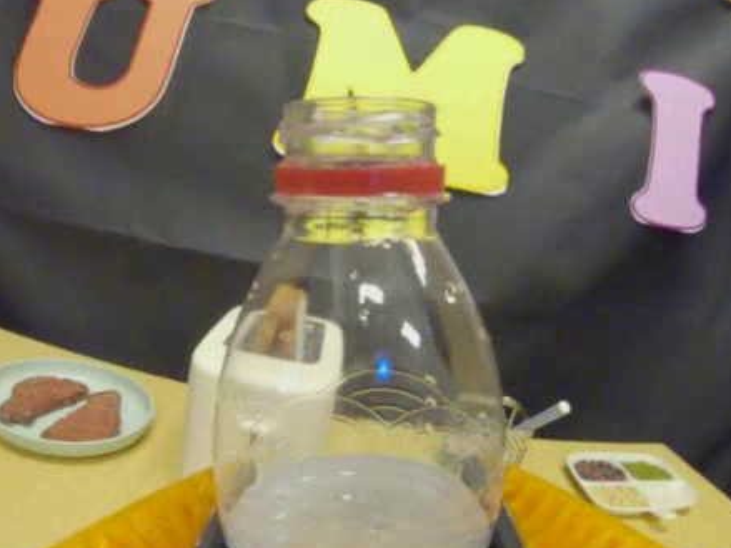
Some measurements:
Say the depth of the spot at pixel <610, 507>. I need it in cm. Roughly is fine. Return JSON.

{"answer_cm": 51}

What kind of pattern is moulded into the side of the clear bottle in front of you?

Overlapping curved arcs, like waves

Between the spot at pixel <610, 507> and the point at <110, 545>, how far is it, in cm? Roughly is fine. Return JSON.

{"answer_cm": 58}

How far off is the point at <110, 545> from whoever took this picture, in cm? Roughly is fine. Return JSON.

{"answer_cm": 9}

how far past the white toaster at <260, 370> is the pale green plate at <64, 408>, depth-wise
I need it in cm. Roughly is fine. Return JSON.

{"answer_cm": 41}

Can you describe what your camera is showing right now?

An open clear bottle with a red ring around its neck stands close to me, with a white toaster, a plate of brown meat-like pieces and a divided dish on a table behind it, in front of a black backdrop with colourful letters.

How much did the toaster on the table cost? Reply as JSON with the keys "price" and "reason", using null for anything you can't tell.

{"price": null, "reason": "I can't tell what the toaster cost from a photo."}

